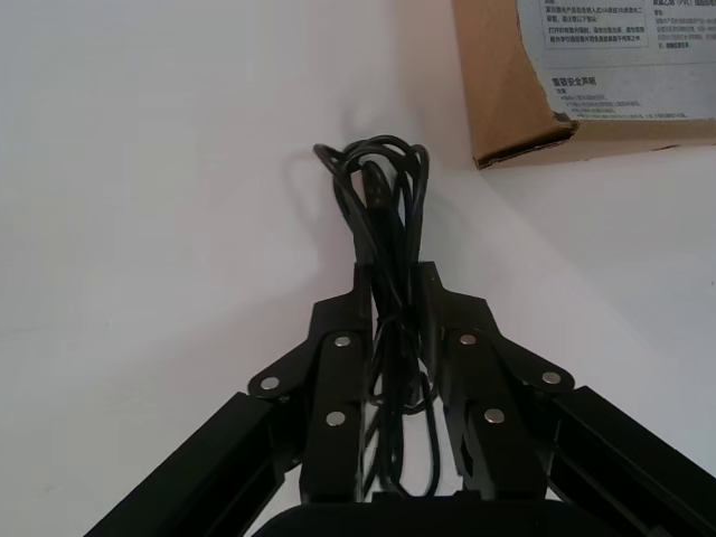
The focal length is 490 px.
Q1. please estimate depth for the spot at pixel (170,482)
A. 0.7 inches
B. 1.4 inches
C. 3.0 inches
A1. C

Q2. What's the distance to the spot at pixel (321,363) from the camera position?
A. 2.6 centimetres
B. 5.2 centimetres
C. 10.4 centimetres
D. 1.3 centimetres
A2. C

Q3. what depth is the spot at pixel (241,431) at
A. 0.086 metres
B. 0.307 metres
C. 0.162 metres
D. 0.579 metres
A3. A

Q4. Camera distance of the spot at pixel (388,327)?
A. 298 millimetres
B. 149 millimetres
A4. B

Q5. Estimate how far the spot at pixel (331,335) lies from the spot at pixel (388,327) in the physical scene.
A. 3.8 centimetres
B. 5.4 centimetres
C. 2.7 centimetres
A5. A

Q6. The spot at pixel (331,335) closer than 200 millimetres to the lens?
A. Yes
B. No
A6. A

